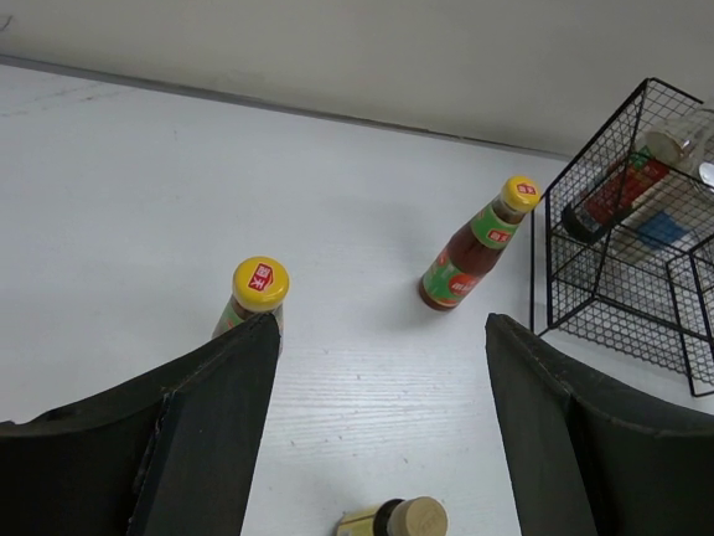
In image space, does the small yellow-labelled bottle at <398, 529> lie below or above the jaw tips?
Below
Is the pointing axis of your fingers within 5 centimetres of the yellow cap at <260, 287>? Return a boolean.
False
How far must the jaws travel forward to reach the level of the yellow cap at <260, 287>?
9.0 centimetres
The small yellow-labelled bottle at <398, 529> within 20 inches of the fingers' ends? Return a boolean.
True
